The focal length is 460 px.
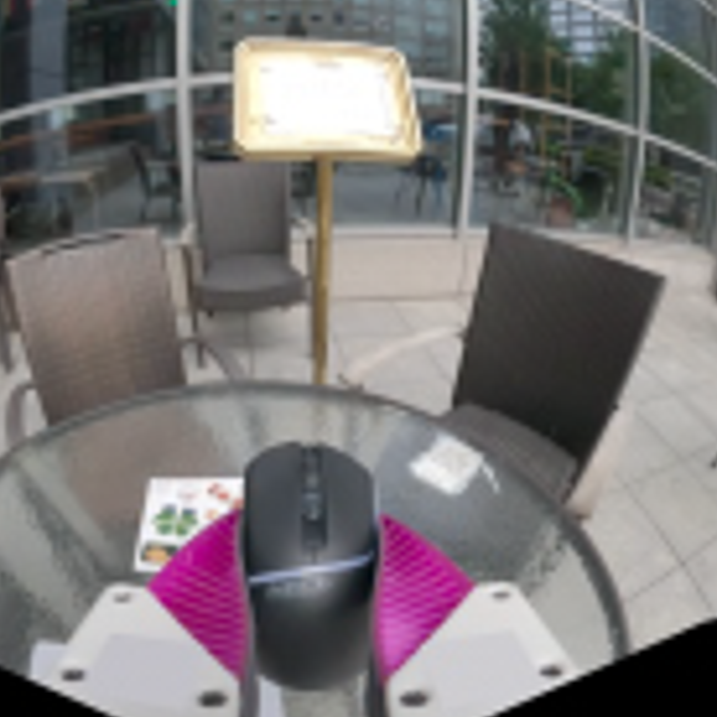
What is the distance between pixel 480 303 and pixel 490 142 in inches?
85.81

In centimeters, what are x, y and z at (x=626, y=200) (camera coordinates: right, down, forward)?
(236.3, -131.6, 324.8)

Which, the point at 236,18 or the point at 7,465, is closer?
the point at 7,465

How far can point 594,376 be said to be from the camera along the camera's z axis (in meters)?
1.071

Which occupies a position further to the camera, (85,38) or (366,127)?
(85,38)

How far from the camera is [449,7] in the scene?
2.200 meters

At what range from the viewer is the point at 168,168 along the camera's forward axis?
2.431 meters

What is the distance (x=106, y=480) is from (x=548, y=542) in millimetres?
604

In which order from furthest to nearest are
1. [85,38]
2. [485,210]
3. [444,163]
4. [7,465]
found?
[485,210] > [444,163] > [85,38] > [7,465]

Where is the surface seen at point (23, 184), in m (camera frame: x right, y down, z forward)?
(-2.198, -1.161, 2.247)

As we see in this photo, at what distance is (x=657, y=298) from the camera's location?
3.078 ft

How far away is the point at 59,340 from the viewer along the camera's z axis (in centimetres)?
111.8

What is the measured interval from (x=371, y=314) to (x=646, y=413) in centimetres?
177.5

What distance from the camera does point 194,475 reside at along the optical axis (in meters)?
0.586

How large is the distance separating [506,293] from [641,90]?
10.398 feet

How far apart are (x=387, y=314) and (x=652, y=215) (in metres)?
2.866

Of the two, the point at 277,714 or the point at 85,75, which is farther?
the point at 85,75

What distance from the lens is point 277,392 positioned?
76.4cm

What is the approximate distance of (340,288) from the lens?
2.991m

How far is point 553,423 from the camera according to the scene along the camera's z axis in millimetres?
1177

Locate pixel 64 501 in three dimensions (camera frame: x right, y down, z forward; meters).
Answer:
(-0.394, 0.203, 0.505)

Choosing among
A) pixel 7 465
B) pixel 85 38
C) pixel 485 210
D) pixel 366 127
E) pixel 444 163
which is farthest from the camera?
pixel 485 210

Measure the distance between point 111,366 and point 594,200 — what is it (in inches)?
143.69
